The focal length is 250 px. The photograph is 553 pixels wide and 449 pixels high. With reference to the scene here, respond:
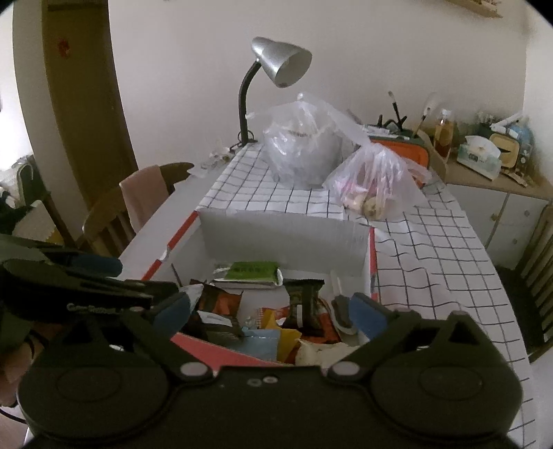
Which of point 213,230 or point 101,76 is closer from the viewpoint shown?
point 213,230

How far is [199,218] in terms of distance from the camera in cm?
41.2

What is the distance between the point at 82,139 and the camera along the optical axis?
5.449 feet

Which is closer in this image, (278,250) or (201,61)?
(278,250)

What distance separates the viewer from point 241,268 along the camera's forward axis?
41.5 cm

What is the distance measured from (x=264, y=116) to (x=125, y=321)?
642mm

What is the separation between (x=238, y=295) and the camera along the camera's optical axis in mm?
365

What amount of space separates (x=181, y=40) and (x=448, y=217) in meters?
1.08

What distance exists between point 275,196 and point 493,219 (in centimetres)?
76.0

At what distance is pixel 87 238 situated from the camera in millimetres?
598

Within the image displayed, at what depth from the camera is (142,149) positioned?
1.08 m

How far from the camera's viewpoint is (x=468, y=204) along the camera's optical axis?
25.21 inches

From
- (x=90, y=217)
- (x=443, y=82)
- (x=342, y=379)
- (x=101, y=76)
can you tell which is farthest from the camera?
(x=101, y=76)

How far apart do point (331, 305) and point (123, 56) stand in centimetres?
122.8

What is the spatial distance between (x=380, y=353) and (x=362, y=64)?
0.98m

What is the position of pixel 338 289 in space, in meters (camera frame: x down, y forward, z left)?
(0.086, 0.386, -0.104)

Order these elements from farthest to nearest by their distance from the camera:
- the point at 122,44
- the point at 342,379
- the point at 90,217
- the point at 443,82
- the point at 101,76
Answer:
the point at 101,76
the point at 122,44
the point at 443,82
the point at 90,217
the point at 342,379

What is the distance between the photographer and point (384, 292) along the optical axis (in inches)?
14.77

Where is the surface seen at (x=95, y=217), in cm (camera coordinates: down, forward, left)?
(-5.1, 62.6, 51.2)

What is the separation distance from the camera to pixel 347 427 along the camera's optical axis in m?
0.04

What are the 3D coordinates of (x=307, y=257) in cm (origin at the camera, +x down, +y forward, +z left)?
(3.5, 40.5, -5.8)

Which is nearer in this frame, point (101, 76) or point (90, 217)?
point (90, 217)

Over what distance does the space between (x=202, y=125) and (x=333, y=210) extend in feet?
2.36
